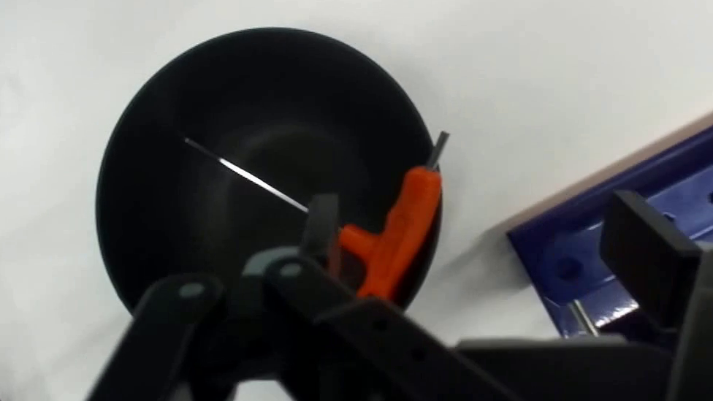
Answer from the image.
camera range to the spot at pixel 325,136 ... 32.6 cm
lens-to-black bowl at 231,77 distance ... 30.2 cm
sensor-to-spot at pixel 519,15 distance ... 31.9 cm
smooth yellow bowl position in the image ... not found
